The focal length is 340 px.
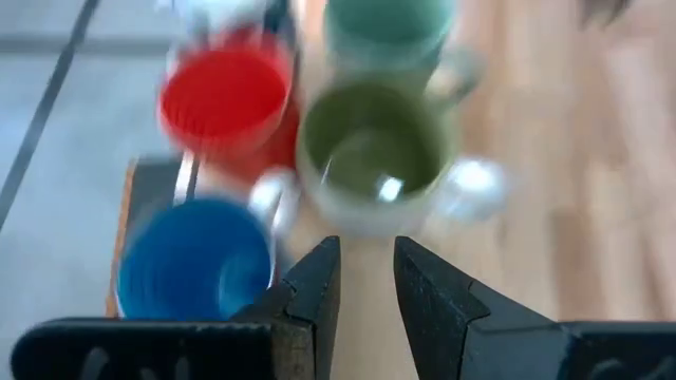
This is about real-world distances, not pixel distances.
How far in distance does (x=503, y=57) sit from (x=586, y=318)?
261 mm

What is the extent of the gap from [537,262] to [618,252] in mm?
67

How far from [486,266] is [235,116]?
237 millimetres

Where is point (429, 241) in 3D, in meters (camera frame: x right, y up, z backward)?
(0.079, -0.043, -0.306)

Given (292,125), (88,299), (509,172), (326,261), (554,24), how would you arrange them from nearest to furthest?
(326,261) → (292,125) → (509,172) → (554,24) → (88,299)

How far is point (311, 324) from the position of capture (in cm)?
5.7

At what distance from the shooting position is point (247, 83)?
0.767 feet

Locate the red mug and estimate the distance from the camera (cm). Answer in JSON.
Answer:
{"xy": [225, 97], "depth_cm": 23.6}

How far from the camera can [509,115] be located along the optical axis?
337 millimetres

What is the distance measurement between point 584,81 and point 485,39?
0.108 meters

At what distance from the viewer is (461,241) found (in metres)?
0.303

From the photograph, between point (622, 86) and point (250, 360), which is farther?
point (622, 86)

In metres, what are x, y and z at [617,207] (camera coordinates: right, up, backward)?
(0.244, -0.013, -0.298)

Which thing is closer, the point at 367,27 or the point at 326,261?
the point at 326,261

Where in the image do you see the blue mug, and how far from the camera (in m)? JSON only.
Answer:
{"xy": [195, 259], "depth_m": 0.218}

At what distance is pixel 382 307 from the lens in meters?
0.250

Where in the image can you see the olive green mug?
[369, 153]

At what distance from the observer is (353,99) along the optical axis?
9.07 inches

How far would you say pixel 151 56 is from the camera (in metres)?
1.524

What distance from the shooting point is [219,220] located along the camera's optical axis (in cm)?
21.4
